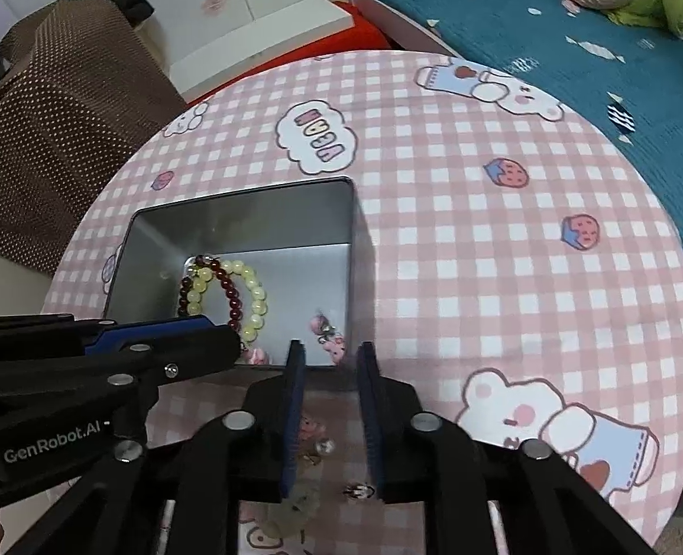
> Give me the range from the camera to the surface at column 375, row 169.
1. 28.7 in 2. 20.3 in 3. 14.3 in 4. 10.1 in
4. 10.1 in
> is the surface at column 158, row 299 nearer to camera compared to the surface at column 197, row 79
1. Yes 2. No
1. Yes
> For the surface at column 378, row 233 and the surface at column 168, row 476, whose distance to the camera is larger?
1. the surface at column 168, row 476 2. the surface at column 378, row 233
2. the surface at column 378, row 233
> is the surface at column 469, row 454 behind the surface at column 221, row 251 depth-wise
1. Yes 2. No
2. No
